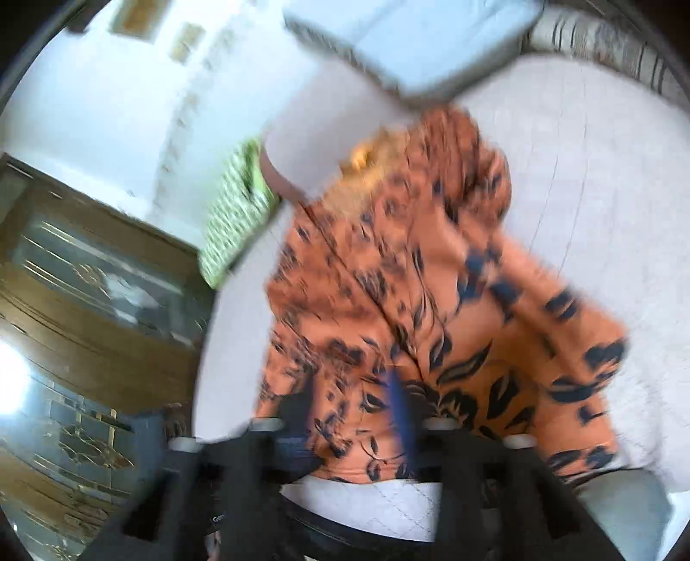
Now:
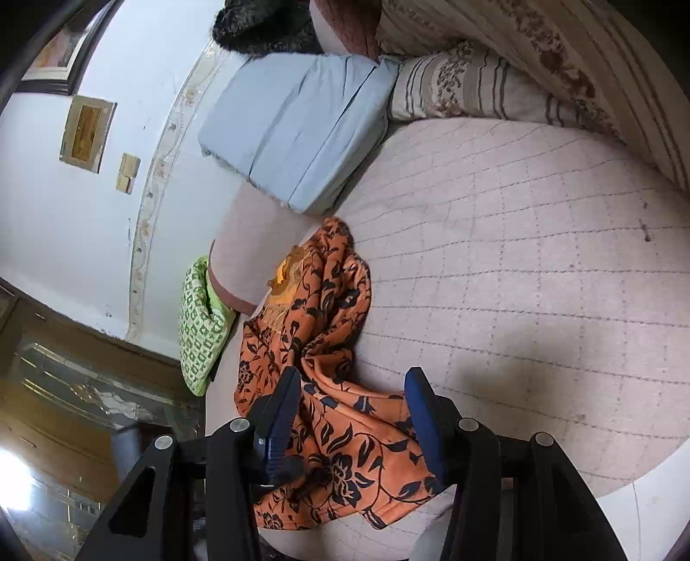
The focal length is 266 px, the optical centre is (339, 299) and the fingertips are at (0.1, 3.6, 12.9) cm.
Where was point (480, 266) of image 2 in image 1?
[660, 199]
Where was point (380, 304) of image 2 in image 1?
[526, 204]
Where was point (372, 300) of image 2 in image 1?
[514, 199]
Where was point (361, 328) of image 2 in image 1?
[495, 225]
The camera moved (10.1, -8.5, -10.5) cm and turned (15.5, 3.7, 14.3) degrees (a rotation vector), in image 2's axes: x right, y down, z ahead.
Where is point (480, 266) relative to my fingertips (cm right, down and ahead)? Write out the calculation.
Match in image 1: (660, 199)
Lens distortion: too large to triangulate
Depth: about 23.9 cm
Right of the camera: about 14.2 cm
Down from the camera: about -3.3 cm
From the fingertips = (right, down, depth) - fingertips = (14.2, -3.3, 23.9) - (0.1, 3.6, 12.9) = (14.1, -6.9, 11.0) cm
Between the fingers? no
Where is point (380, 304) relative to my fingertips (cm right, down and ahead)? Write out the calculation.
Match in image 1: (526, 204)
Lens distortion: too large to triangulate
Depth: about 34.8 cm
Right of the camera = (x - centre x) * depth / focal length = (380 - 339) * 34.8 / 266 = 5.4 cm
Down from the camera = (y - centre y) * depth / focal length = (304 - 299) * 34.8 / 266 = 0.7 cm
From the fingertips = (right, down, depth) - fingertips = (5.4, 0.7, 34.8) - (0.1, 3.6, 12.9) = (5.3, -2.9, 21.9) cm
Between the fingers? no
